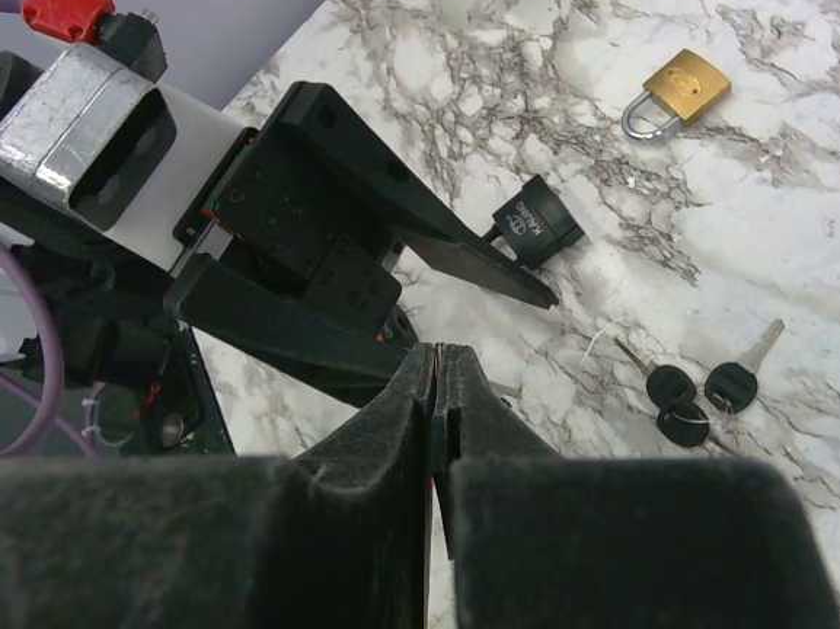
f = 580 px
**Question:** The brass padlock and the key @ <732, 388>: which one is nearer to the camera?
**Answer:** key

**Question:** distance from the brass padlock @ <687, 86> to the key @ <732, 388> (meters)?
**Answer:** 0.209

